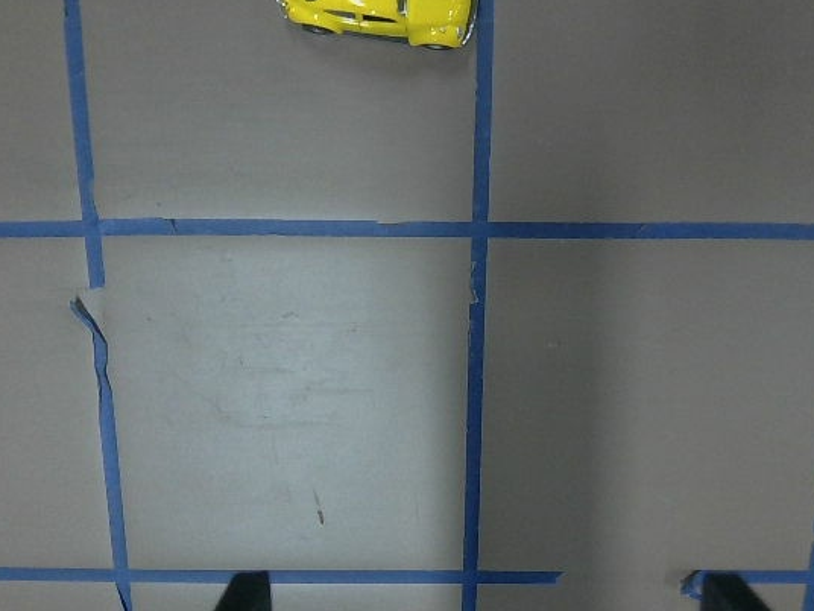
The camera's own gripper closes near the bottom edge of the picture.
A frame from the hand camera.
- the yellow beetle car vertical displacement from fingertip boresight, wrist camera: Up: 21.6 cm
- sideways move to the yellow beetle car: Left: 1.8 cm
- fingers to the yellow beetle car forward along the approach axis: 25.5 cm
